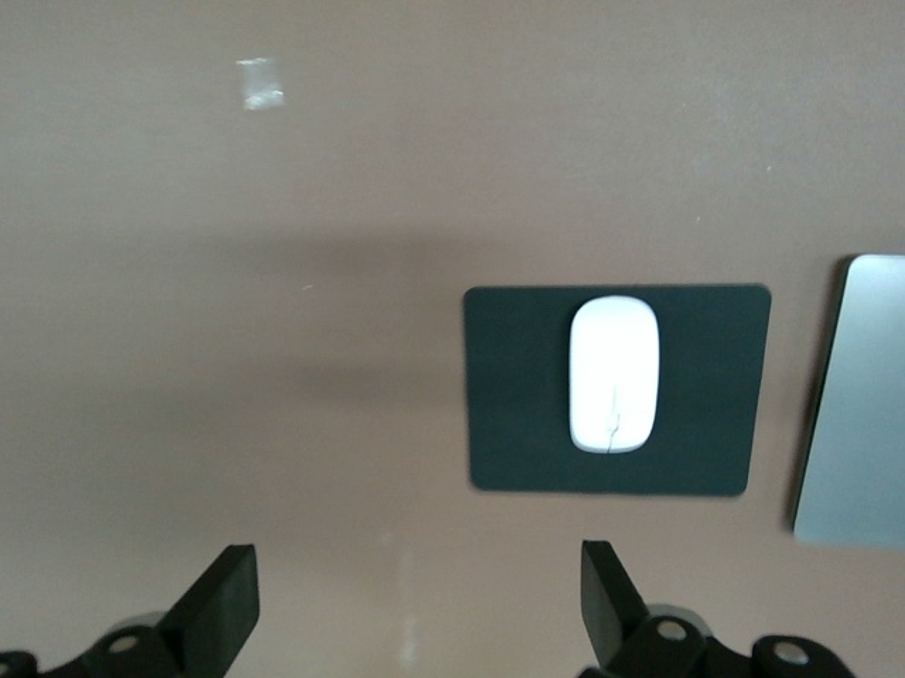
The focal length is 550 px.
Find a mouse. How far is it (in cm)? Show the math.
Position in the image: (614, 338)
Edges: (614, 295), (614, 452)
Apparent span = 452 - 295 = 157 px
Real span ≈ 11.5 cm
Distance = focal length · real span / apparent span = 550 · 11.5 / 157 = 40.3 cm
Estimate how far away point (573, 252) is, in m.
0.37
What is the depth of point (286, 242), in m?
0.39
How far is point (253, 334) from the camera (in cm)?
41.0
